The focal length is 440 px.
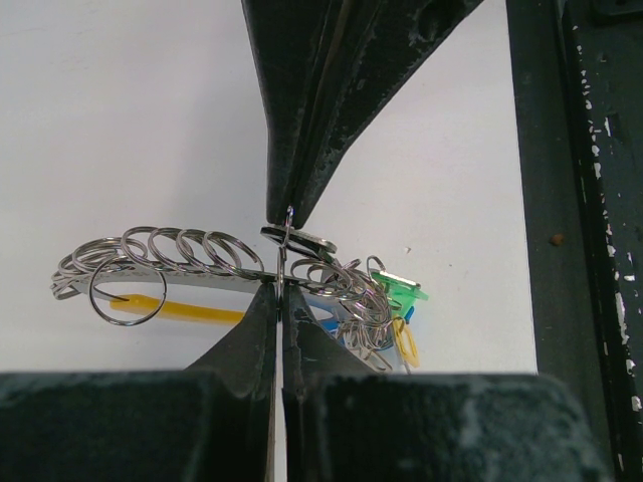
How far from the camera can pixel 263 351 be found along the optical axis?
87 millimetres

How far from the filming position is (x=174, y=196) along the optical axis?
34.8 centimetres

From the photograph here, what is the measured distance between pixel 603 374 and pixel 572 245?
76 millimetres

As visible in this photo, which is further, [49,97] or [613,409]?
[49,97]

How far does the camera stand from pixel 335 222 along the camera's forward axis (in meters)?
0.304

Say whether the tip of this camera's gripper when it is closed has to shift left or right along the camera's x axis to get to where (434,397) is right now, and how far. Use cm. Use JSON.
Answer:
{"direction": "right", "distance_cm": 2.3}

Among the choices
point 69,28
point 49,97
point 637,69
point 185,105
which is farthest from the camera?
point 69,28

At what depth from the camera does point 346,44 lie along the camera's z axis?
8.5 cm

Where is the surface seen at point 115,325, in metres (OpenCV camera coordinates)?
(-0.155, 0.064, 0.312)

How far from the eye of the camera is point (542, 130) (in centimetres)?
31.0

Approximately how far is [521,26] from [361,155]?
6.47 inches

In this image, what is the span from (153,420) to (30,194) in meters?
0.452

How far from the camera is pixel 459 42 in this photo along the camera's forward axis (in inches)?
13.42

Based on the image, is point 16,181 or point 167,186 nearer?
point 167,186

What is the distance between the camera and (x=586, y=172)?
284 mm

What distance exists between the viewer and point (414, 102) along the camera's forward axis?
12.95 inches

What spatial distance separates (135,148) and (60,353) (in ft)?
0.612

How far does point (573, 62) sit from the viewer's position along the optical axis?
0.313 metres

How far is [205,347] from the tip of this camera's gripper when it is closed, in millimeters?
165

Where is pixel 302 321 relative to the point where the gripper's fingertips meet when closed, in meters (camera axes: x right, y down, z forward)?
(0.010, 0.001, -0.042)

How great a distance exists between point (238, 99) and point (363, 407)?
1.231 feet

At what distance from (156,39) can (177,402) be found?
1.609 feet

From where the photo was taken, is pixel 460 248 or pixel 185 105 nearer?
pixel 460 248

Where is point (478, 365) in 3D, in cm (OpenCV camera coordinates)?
(8.7, 6.9, 24.9)

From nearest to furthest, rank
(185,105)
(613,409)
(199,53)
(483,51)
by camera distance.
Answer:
(613,409) → (483,51) → (185,105) → (199,53)

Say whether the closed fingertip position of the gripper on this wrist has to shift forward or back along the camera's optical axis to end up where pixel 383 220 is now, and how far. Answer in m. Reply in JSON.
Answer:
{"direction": "forward", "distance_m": 0.148}

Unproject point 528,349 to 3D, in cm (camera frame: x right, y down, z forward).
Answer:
(11.3, 6.0, 24.6)
